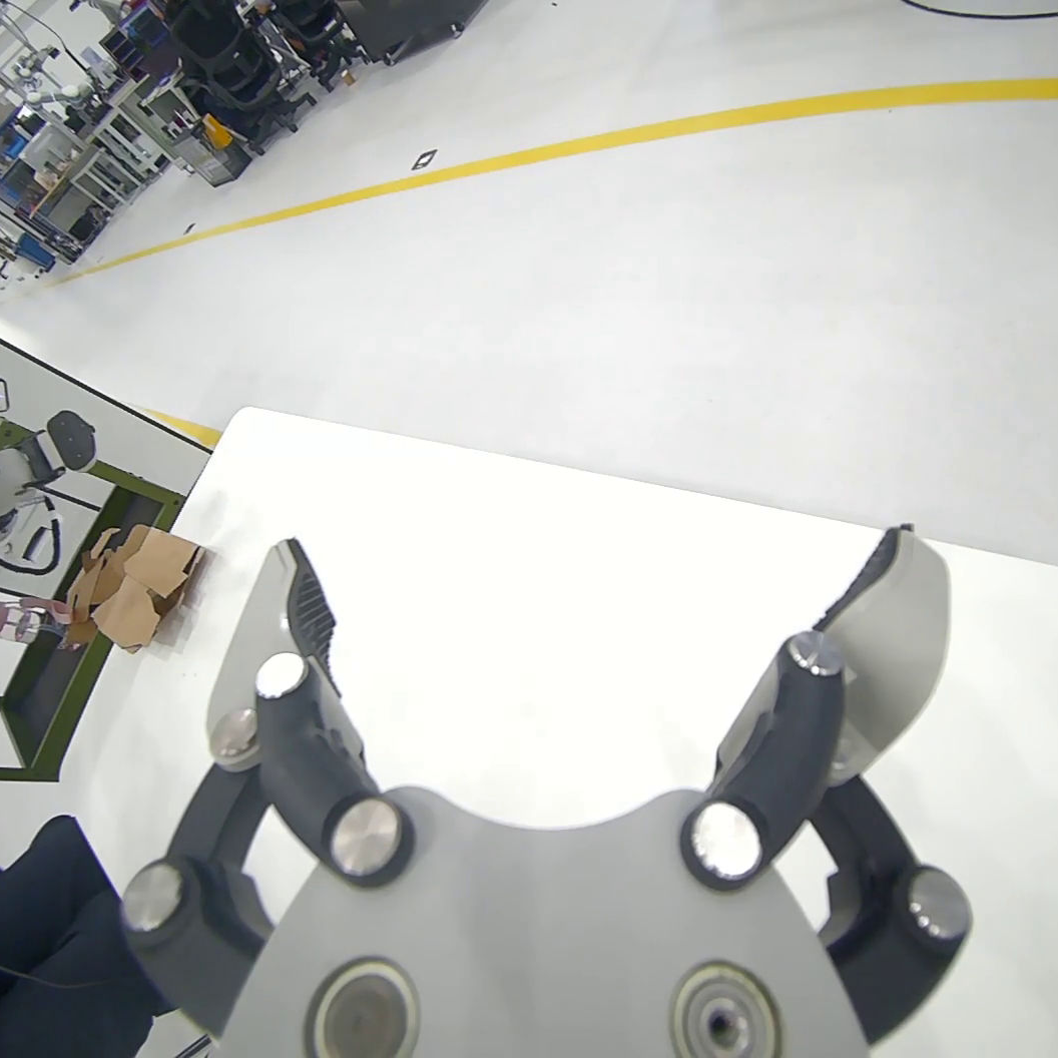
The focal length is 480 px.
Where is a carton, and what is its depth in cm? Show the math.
Location: (123, 589)
Edge pixels: (110, 638), (153, 528)
Size in pixels = sqrt((153 - 110)^2 + (638 - 528)^2) = 118 px
True size: about 15.3 cm
Depth = focal length * true size / size in pixels = 480 * 15.3 / 118 = 62.2 cm
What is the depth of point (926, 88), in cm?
119.5
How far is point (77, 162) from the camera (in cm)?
378.6
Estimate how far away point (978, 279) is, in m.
0.941
